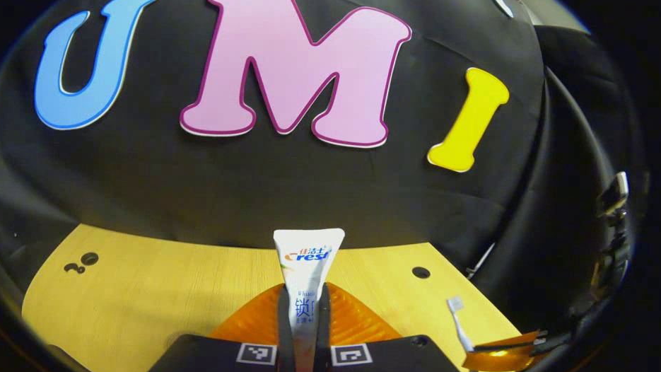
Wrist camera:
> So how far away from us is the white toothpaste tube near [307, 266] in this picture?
12.3 cm.
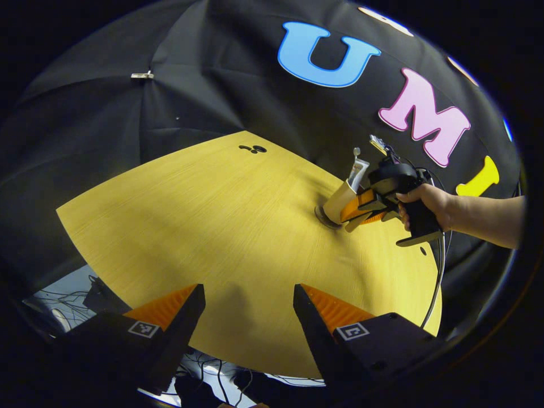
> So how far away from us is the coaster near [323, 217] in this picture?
43.9 cm.
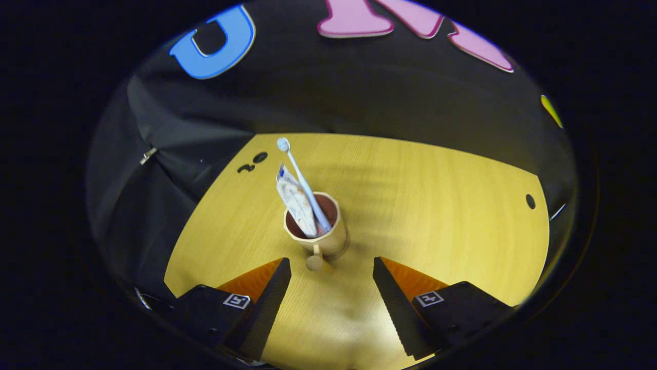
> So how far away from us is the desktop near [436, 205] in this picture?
34.3 cm.
